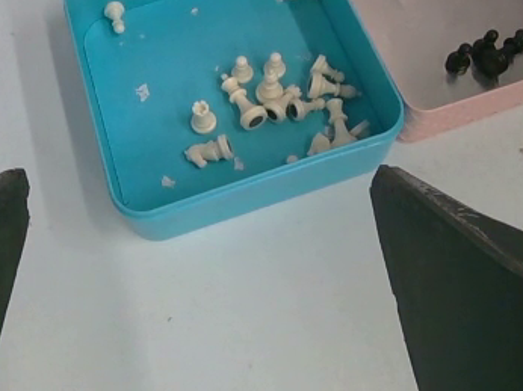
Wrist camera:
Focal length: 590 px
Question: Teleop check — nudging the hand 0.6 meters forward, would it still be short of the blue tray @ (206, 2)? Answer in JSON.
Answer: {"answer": false}

